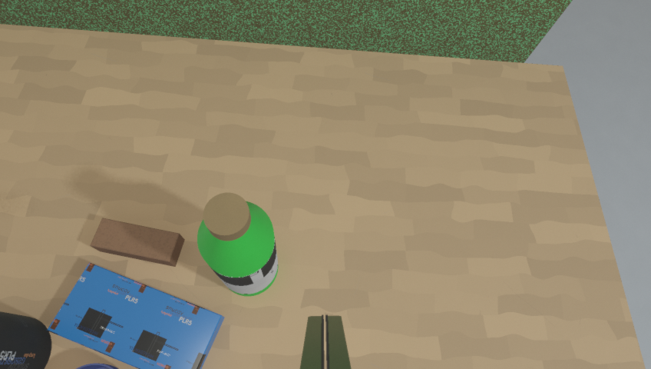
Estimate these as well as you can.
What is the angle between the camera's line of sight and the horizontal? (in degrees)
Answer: 66
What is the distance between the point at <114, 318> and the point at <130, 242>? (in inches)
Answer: 2.8
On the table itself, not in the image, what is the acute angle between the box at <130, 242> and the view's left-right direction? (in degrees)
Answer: 11
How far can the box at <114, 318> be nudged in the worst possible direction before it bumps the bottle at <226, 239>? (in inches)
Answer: 1.0
